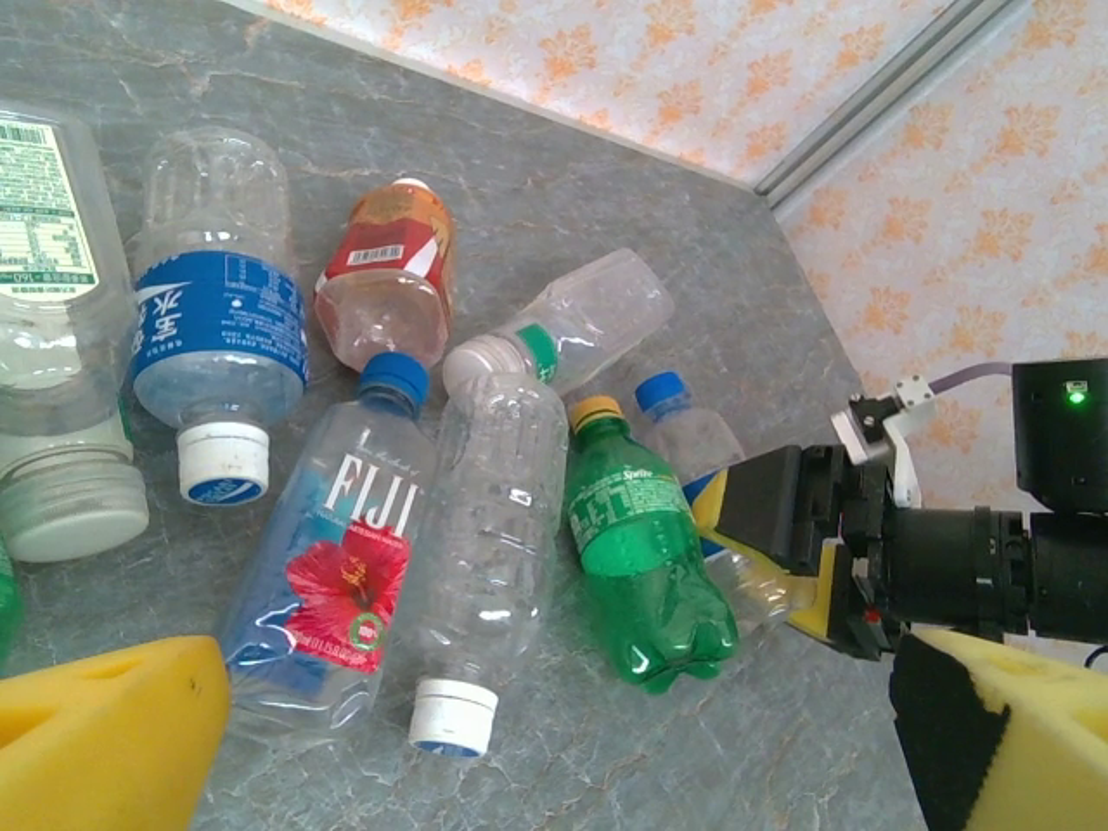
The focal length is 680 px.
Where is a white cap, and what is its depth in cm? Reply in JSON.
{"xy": [456, 710], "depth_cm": 24.4}
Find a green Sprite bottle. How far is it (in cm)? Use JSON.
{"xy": [663, 618], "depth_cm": 30.3}
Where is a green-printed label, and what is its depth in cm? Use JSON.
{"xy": [625, 494], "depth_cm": 33.5}
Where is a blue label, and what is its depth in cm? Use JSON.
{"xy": [205, 302], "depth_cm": 24.6}
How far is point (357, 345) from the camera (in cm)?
31.8
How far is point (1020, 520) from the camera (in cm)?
31.0
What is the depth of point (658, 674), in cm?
30.3
